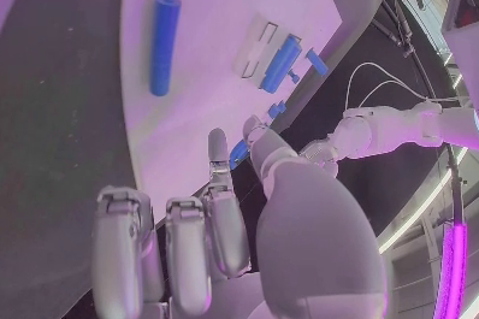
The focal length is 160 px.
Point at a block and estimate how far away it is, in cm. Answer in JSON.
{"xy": [281, 64], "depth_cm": 16.9}
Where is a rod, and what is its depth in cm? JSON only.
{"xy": [163, 41], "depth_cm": 6.9}
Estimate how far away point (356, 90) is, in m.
0.580
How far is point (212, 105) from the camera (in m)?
0.175
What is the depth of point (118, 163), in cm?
12.1
